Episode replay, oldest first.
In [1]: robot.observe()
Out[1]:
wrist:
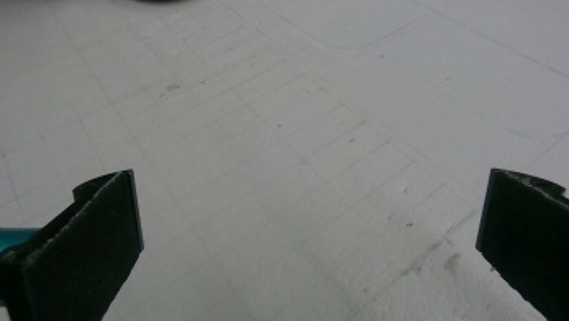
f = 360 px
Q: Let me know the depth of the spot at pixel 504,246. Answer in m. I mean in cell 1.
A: 0.081
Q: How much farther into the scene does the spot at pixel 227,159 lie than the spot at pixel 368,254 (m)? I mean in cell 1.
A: 0.037
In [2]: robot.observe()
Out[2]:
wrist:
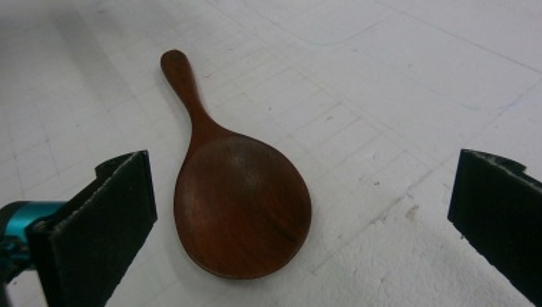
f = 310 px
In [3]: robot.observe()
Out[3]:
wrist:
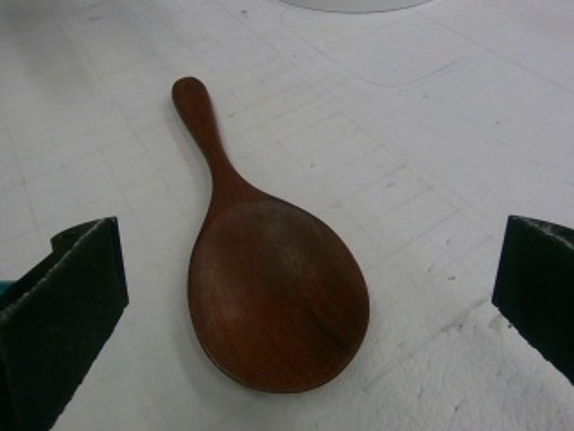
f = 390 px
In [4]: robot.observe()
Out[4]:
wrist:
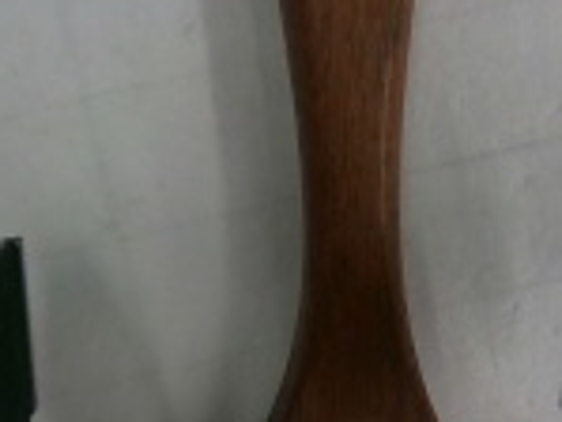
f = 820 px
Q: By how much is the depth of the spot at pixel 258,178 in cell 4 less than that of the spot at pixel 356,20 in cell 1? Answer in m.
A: 0.176
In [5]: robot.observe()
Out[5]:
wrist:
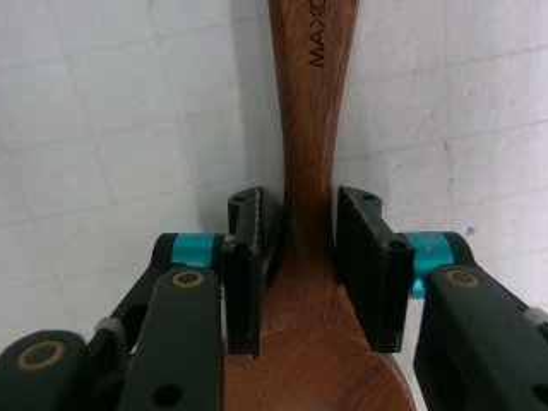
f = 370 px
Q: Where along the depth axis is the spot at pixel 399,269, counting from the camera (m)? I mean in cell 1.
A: 0.164
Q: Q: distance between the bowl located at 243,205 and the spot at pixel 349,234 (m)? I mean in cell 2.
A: 0.060
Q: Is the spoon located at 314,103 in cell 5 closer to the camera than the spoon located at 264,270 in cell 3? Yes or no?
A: yes
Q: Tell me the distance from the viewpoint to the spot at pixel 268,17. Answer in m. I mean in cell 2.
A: 0.315
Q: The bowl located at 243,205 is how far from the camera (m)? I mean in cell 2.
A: 0.170
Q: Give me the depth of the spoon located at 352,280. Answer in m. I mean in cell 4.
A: 0.102
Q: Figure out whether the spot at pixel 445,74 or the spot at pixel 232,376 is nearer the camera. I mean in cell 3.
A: spot at pixel 232,376
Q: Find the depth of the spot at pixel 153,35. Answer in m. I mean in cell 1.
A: 0.288
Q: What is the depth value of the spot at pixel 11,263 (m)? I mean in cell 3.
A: 0.190
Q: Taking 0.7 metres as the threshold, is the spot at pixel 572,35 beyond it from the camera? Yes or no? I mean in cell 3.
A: no
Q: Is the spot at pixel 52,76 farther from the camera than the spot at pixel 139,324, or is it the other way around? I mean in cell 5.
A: spot at pixel 52,76
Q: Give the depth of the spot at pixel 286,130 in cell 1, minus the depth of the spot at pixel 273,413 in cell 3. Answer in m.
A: 0.070
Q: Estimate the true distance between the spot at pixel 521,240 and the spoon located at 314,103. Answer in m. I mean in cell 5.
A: 0.081
